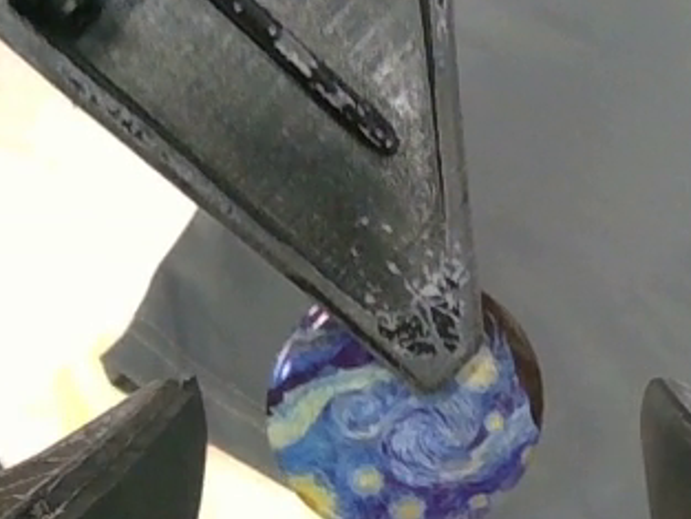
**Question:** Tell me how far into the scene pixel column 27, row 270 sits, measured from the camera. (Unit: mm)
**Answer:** 342

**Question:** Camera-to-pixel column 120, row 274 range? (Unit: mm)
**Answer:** 340

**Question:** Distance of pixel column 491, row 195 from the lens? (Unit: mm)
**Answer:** 346

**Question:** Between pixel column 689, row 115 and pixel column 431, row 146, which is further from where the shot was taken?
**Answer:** pixel column 689, row 115

